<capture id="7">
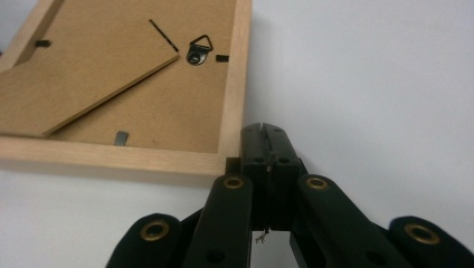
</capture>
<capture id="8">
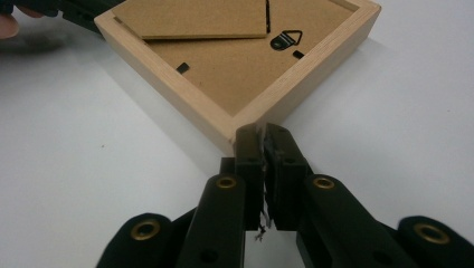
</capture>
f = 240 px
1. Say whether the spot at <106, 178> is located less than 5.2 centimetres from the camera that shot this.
nope
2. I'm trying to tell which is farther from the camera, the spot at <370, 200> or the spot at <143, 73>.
the spot at <143, 73>
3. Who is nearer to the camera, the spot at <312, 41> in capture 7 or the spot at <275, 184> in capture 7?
the spot at <275, 184> in capture 7
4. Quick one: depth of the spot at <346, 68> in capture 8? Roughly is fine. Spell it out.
fifteen centimetres
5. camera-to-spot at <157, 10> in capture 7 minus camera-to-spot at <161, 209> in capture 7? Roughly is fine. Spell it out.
two centimetres
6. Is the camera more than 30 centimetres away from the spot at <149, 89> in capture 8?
nope
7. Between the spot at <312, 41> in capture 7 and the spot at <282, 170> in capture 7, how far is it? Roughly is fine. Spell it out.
twelve centimetres
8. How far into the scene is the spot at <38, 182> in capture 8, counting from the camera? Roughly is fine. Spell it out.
thirteen centimetres
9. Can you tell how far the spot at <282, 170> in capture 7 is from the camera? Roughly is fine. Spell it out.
seven centimetres
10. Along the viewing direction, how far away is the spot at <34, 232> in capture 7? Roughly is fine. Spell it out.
eleven centimetres
